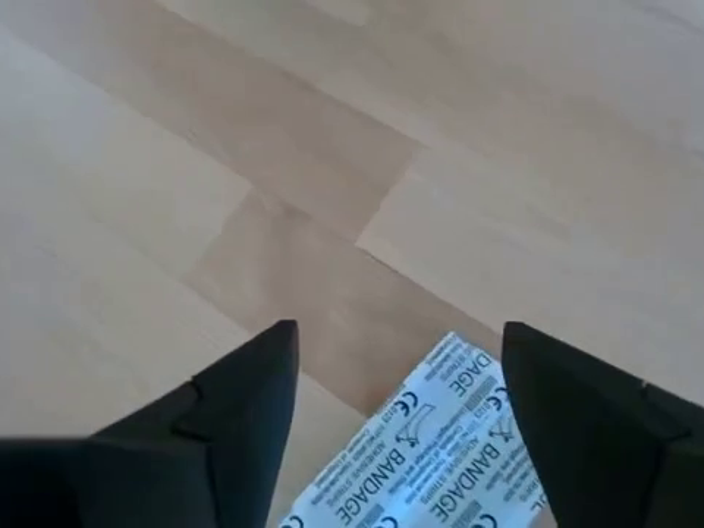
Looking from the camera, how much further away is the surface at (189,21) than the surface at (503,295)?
0.054 m
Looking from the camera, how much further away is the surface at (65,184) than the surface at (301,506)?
0.048 m
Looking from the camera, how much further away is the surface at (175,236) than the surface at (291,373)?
0.089 m
